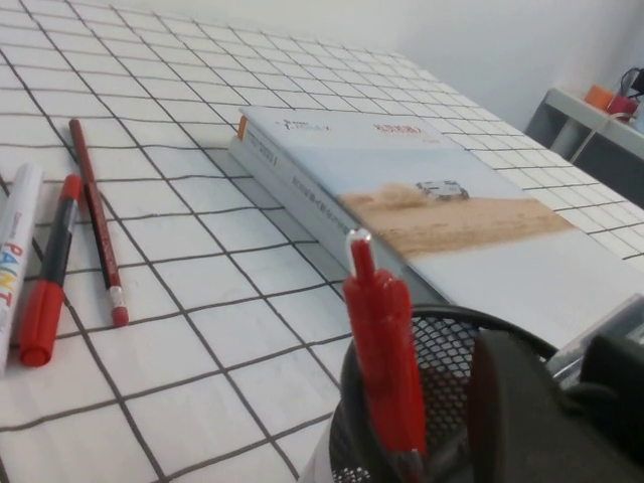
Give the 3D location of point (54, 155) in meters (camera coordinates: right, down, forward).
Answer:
(-0.157, -0.057, 0.368)

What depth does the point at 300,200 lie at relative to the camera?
0.400 meters

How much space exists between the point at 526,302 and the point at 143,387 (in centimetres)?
21.7

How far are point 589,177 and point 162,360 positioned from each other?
64.0 centimetres

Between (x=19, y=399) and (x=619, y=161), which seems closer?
(x=19, y=399)

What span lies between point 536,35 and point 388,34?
1.231ft

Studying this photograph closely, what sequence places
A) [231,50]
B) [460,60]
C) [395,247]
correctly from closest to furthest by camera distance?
1. [395,247]
2. [231,50]
3. [460,60]

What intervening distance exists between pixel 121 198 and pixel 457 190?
0.242m

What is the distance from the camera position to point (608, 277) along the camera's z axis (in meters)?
0.420

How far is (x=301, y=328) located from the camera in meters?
0.313

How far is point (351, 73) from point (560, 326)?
1.652 feet

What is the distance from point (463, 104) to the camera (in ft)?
2.734

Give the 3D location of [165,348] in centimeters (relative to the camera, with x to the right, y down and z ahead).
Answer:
(-6.7, 4.3, 27.0)

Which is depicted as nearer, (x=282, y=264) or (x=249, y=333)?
(x=249, y=333)

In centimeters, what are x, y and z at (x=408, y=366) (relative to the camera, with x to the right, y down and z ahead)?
(1.8, 2.3, 12.3)

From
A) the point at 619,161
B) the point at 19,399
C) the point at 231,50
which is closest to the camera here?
the point at 19,399

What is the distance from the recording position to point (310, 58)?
2.455ft

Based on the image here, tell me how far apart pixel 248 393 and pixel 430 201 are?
0.693ft

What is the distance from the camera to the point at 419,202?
412mm

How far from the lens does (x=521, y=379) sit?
0.092m

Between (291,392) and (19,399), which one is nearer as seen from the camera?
(19,399)

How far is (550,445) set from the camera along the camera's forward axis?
2.90 inches

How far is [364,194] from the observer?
0.390 meters
